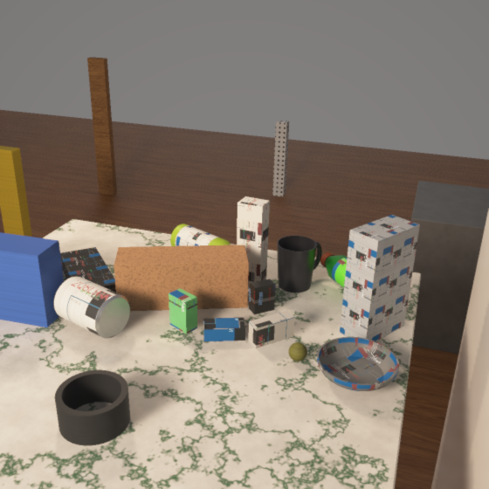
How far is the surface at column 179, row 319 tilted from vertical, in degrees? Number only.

0

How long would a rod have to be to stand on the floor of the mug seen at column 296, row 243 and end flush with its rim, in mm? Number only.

83

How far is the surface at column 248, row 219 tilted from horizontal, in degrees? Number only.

90

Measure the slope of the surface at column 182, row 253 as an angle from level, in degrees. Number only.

0

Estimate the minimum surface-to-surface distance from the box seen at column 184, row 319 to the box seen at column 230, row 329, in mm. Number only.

13

